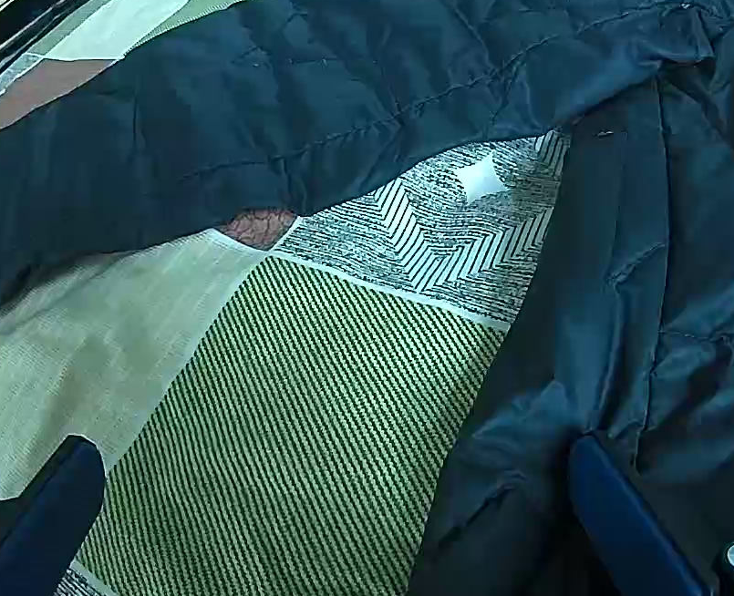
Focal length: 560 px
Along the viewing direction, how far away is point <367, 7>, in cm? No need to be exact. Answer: It's roughly 22 cm from the lens.
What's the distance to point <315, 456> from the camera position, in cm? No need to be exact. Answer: 13 cm from the camera.
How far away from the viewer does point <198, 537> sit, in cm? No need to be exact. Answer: The camera is 12 cm from point <198, 537>.
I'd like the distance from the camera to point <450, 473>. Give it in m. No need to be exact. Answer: It's about 0.11 m away.
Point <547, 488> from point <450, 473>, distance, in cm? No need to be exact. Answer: roughly 2 cm
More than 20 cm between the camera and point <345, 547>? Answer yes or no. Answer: no
